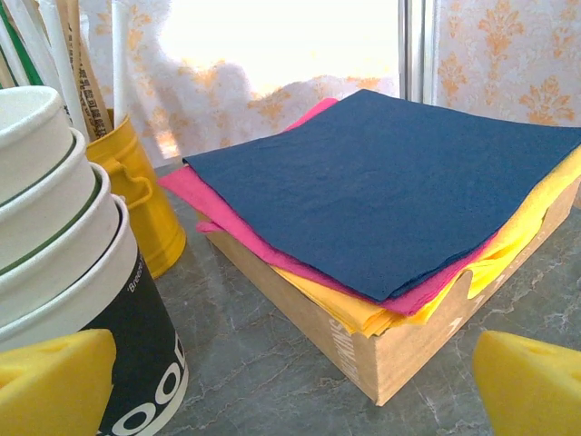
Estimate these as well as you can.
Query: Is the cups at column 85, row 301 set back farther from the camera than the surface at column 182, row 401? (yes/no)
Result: No
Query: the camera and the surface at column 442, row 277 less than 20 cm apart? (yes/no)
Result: Yes
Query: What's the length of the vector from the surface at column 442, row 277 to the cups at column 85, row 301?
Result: About 137 mm
